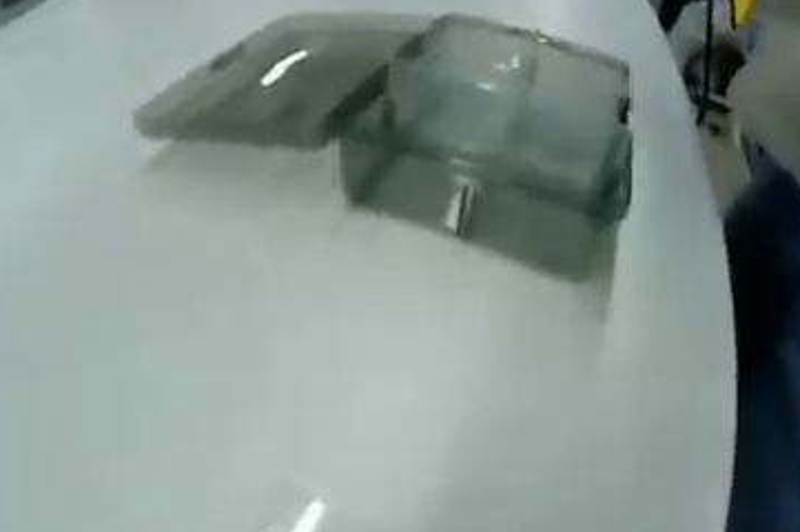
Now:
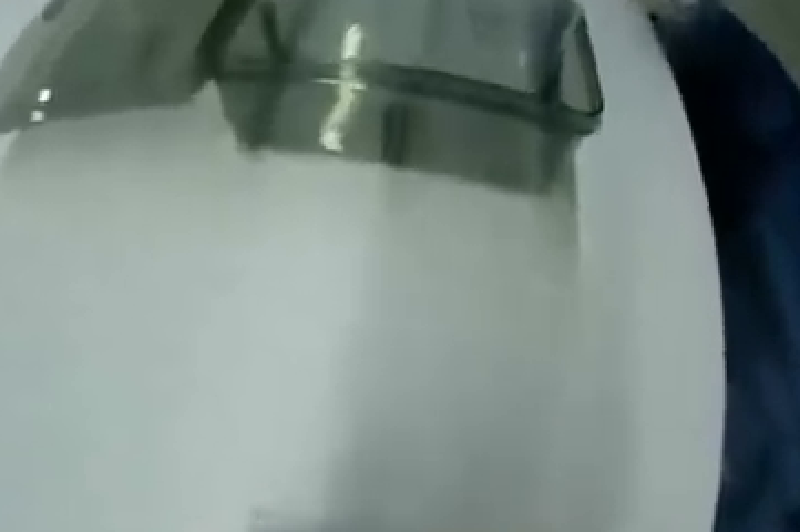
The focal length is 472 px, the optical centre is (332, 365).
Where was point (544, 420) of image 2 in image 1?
[557, 462]
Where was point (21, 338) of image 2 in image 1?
[122, 300]
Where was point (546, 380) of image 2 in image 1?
[564, 429]
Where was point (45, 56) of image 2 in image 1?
[203, 96]
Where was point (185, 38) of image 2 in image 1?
[320, 110]
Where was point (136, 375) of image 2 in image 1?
[214, 350]
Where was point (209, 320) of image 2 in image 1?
[289, 322]
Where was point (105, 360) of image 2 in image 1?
[191, 332]
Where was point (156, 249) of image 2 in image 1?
[259, 262]
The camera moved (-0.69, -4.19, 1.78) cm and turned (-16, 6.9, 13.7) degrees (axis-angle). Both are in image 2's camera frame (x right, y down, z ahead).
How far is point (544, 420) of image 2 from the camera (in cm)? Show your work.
In image 1: (557, 462)
Lens distortion: too large to triangulate
Estimated depth ≈ 13.3 cm
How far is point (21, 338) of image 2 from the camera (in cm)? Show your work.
In image 1: (122, 300)
Lens distortion: too large to triangulate
Estimated depth ≈ 14.5 cm
